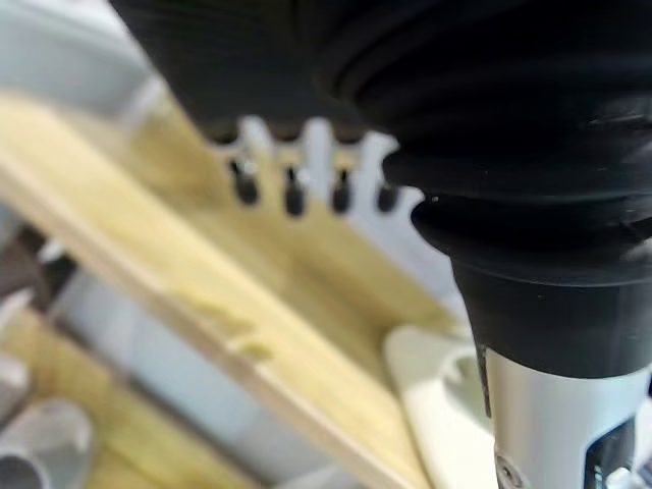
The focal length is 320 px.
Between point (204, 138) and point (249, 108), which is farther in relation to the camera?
point (204, 138)

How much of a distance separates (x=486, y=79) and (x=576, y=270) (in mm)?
38

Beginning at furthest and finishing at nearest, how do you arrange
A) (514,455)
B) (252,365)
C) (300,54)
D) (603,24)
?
(252,365)
(514,455)
(300,54)
(603,24)

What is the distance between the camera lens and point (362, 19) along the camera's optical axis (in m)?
0.06

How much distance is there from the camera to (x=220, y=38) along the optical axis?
0.07 meters

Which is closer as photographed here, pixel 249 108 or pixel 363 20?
pixel 363 20

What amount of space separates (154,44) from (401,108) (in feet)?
0.19

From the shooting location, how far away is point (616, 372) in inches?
2.90

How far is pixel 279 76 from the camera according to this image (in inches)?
3.04

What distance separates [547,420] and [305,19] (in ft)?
0.36

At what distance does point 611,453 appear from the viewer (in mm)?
85

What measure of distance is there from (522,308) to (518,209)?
2.6cm

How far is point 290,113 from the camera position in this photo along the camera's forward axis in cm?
8.9

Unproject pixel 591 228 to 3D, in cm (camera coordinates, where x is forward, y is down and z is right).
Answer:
(6.0, -0.6, 4.8)

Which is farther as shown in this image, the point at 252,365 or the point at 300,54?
the point at 252,365

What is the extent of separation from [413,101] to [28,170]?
16.3 centimetres

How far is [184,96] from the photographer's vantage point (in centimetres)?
8.6

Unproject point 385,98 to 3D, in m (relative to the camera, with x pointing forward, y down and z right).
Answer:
(0.064, -0.033, 0.011)

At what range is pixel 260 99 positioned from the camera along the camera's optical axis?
8.4cm

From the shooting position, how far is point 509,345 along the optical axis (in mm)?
83

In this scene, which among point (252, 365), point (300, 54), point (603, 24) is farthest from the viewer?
point (252, 365)

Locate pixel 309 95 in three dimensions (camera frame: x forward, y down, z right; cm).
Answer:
(8.2, -4.3, -0.6)

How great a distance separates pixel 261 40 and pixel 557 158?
6.2 centimetres
